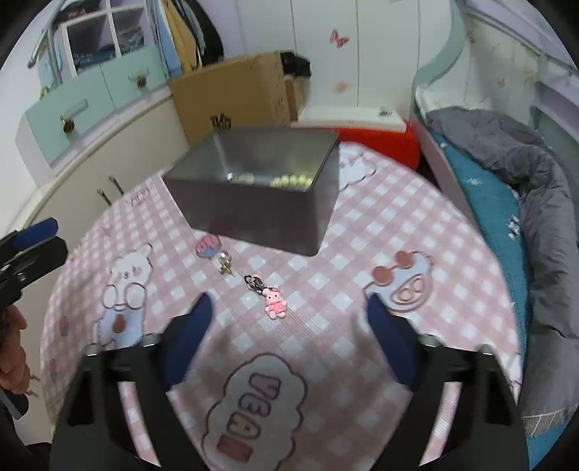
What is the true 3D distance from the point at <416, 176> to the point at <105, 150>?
87.3 centimetres

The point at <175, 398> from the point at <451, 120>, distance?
137.5 centimetres

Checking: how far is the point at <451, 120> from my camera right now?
82.1 centimetres

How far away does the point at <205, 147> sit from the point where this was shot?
21.9 centimetres

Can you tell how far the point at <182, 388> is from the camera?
11.9 centimetres

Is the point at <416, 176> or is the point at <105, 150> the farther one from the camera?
the point at <105, 150>

